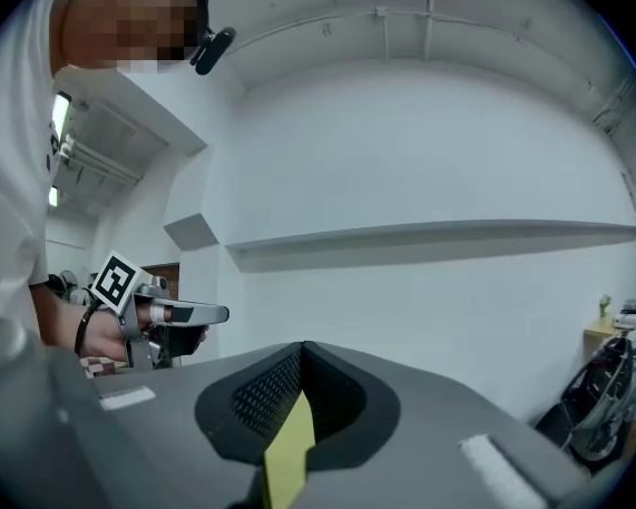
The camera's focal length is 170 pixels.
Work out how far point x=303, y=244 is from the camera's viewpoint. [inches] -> It's 35.8 in away.
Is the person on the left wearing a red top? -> No, it's white.
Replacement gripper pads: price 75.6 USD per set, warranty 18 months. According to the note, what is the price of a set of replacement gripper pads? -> A set of replacement gripper pads costs 75.6 USD.
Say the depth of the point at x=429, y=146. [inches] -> Its depth is about 26.8 in.
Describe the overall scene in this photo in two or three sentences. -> A wide-angle view looks past a grey device with black textured gripper pads into a white-walled room with pipes near the ceiling. On the left, a person in a white top with a blurred-out face holds a grey and black device with a black-and-white square marker on it. A dark bag-like item sits near the right edge.
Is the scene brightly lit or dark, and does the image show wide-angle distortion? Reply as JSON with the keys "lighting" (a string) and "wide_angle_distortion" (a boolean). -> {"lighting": "brightly lit", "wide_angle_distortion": true}
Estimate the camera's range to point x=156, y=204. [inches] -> 50.4 in or so.
